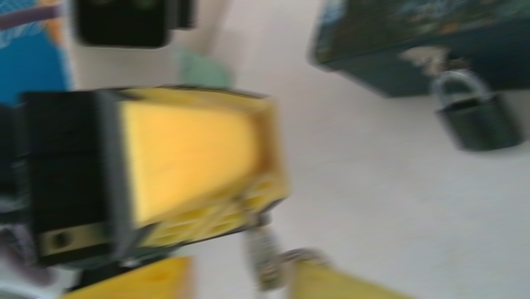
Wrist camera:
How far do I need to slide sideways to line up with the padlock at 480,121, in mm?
Should be 125 mm to the right.
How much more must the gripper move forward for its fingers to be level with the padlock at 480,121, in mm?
Around 104 mm to go.
